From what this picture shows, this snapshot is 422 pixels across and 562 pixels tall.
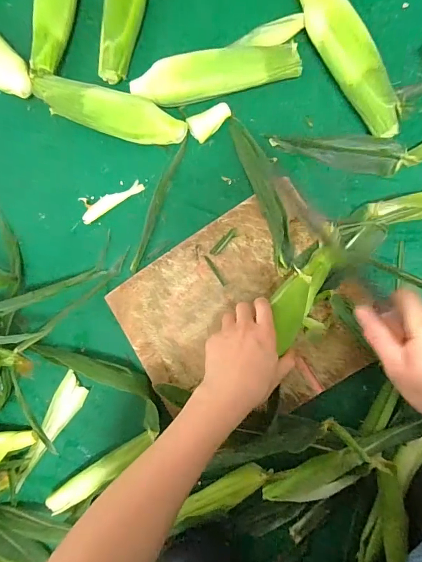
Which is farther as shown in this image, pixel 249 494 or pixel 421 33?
pixel 421 33

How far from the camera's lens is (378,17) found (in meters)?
0.523

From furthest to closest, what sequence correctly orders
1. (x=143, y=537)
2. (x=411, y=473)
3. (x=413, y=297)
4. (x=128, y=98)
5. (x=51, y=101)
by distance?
1. (x=51, y=101)
2. (x=128, y=98)
3. (x=411, y=473)
4. (x=413, y=297)
5. (x=143, y=537)

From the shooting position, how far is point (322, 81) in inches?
20.25

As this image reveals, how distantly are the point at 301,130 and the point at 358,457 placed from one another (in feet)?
1.356

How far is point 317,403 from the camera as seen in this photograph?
1.572ft

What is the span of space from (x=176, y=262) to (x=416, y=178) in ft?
1.087

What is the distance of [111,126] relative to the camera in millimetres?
514

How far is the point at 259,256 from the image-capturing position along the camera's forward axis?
0.496m

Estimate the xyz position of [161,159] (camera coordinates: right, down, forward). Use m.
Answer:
(-0.072, -0.175, 0.548)

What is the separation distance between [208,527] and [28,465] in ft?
0.846

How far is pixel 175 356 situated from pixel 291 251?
0.201 m

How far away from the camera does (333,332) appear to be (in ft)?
1.520

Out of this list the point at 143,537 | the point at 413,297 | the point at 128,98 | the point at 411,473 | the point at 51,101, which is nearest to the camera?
the point at 143,537

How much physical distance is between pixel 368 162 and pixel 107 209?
359 millimetres

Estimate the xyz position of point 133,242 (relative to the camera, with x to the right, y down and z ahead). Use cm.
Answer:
(-11.0, -5.4, 53.5)

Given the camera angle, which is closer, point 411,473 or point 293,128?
point 411,473

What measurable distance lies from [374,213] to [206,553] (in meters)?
0.461

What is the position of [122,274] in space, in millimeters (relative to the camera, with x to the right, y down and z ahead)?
(-125, -9, 532)

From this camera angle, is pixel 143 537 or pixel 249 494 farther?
pixel 249 494

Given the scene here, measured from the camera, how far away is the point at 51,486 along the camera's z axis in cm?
51.5

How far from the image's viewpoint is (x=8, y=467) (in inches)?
19.61

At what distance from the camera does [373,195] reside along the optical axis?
19.78 inches
